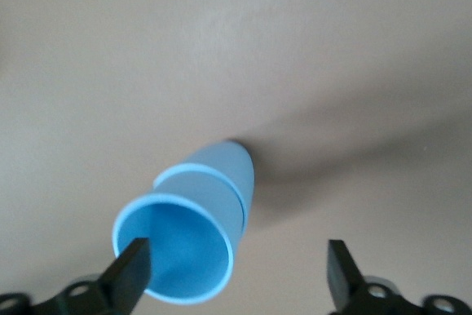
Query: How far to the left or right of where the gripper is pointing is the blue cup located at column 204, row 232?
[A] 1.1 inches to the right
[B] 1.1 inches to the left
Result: B
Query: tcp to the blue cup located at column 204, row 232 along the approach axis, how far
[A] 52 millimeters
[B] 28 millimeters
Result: A
